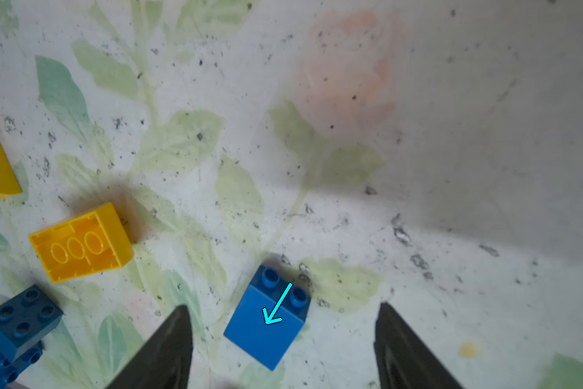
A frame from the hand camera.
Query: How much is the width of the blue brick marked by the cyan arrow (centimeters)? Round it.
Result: Close to 3 cm.
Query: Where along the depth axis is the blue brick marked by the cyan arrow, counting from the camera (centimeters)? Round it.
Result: 14 cm.
